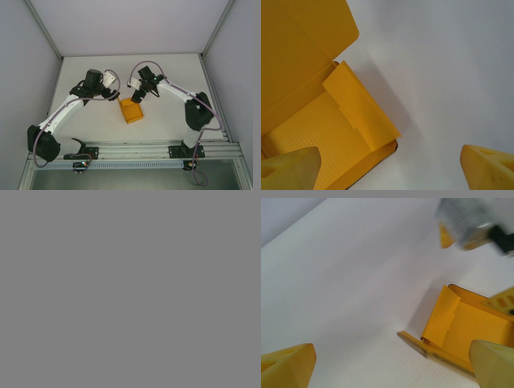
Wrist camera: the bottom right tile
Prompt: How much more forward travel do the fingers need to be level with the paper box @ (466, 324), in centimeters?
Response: 15.9 cm.

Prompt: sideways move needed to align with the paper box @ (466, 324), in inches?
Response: 5.6 in to the right.

